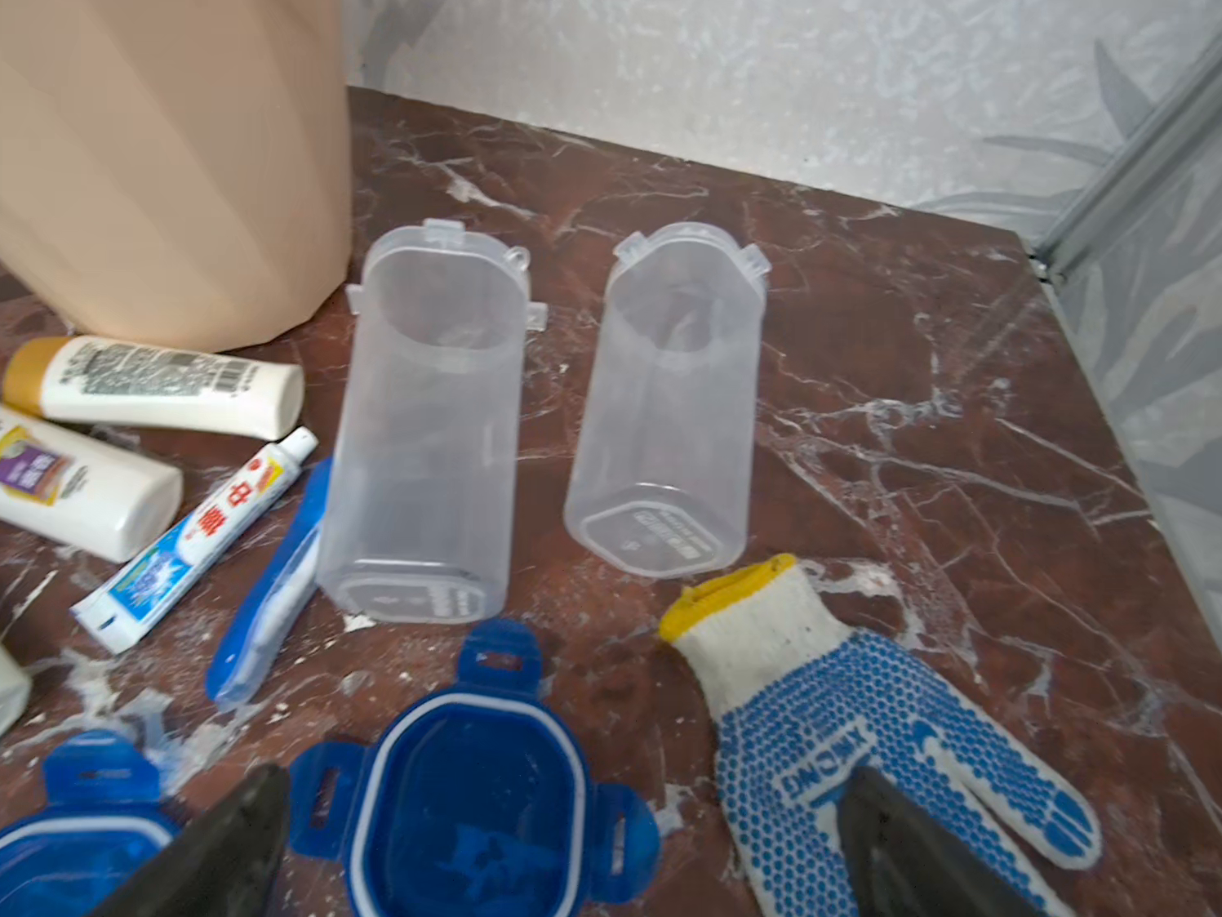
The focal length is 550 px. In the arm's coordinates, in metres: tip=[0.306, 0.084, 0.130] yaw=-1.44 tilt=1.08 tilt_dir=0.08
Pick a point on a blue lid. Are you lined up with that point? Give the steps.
Blue lid: pixel (473, 830)
Where the gripper would land if it went straight down: (529, 842)
Offset right in the picture: about -0.020 m
Offset up in the picture: about 0.004 m
Picture right, in the arm's axes = (cos(yaw), sin(yaw)) = (cos(-1.44), sin(-1.44)) = (0.130, -0.991)
Picture up, in the arm's axes = (-sin(yaw), cos(yaw)) = (0.991, 0.130)
Move = offset right * picture right + offset up * picture up = -0.020 * (0.130, -0.991) + 0.004 * (0.991, 0.130) = (0.001, 0.020) m
Target = tip + move = (0.306, 0.084) + (0.001, 0.020) = (0.307, 0.104) m
Distance to move = sqrt(0.001^2 + 0.020^2) = 0.02002 m
Lined up (within 0.02 m)? 0.02002 >= 0.02, so no
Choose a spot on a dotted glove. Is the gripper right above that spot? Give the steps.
Dotted glove: pixel (854, 719)
Where the gripper would land if it went straight down: (529, 842)
Offset right in the picture: about 0.133 m
Offset up in the picture: about 0.042 m
Picture right, in the arm's axes = (cos(yaw), sin(yaw)) = (cos(-1.44), sin(-1.44)) = (0.130, -0.991)
Picture up, in the arm's axes = (-sin(yaw), cos(yaw)) = (0.991, 0.130)
Move = offset right * picture right + offset up * picture up = 0.133 * (0.130, -0.991) + 0.042 * (0.991, 0.130) = (0.059, -0.126) m
Target = tip + move = (0.306, 0.084) + (0.059, -0.126) = (0.365, -0.042) m
Distance to move = sqrt(0.059^2 + (-0.126)^2) = 0.139 m
Lined up (within 0.02 m)? 0.139 >= 0.02, so no
